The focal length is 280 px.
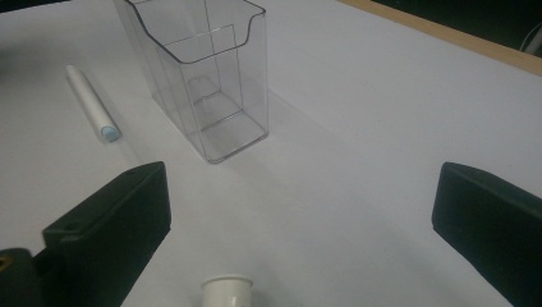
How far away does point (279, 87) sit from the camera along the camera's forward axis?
292 millimetres

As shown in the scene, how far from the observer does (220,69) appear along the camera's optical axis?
6.68 inches

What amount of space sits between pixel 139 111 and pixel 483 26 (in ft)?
6.40

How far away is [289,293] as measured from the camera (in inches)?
6.02

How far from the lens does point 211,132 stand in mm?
201

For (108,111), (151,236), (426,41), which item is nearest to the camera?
(151,236)

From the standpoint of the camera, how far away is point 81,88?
27.8 cm

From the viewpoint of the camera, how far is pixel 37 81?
0.989ft

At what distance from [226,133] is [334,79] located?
0.15m

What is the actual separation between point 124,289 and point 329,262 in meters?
0.13

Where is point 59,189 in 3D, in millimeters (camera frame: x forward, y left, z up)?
(201, 154, -27)

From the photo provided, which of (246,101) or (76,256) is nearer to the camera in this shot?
(76,256)

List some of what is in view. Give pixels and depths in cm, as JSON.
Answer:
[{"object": "holder", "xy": [205, 70], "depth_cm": 16.4}]

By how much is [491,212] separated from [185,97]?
0.533 feet

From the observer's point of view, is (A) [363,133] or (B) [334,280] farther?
(A) [363,133]

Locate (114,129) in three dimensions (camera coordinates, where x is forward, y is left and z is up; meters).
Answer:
(0.235, 0.133, 0.020)

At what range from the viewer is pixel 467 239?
77 mm

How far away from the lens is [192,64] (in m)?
0.16
